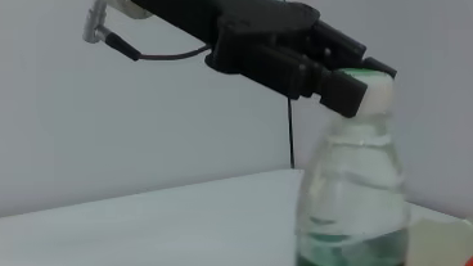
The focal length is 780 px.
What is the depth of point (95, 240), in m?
0.76
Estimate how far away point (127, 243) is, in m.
0.75
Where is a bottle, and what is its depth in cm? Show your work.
Position in the image: (352, 213)
Opposite edges: (296, 233), (406, 237)
Size in the image = sqrt((406 - 296)^2 + (237 - 233)^2) = 110 px
True size: about 5.5 cm
Distance = focal length * true size / size in the image = 780 * 5.5 / 110 = 39.0 cm
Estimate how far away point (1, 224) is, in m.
0.84
